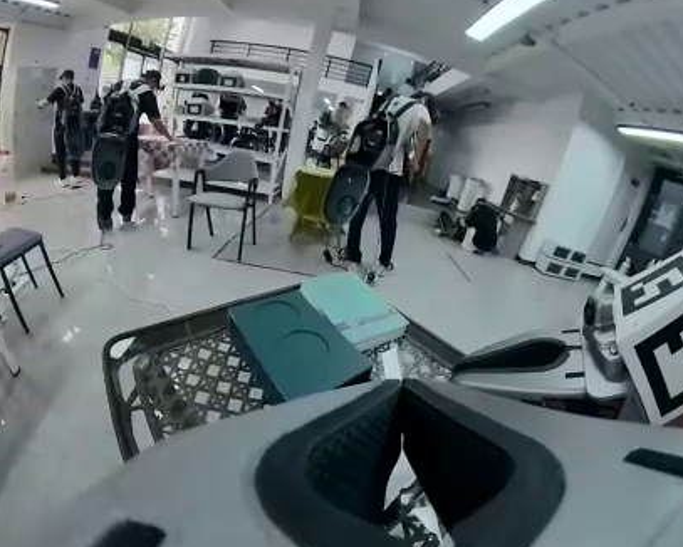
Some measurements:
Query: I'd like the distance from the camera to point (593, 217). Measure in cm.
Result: 276.7
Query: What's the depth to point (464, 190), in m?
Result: 4.418
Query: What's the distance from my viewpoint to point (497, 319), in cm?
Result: 188.6
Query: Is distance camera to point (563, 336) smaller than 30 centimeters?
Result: Yes
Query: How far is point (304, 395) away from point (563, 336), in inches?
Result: 12.3
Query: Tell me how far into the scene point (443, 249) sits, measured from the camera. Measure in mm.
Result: 3144
